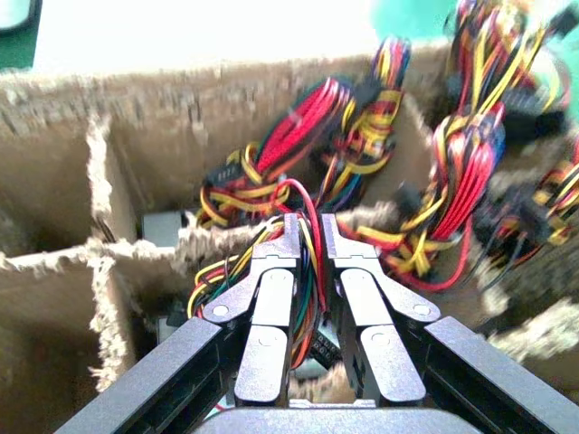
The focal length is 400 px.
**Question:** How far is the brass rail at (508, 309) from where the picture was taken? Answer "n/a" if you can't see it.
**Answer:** n/a

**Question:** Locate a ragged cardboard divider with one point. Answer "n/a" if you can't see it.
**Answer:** (104, 181)

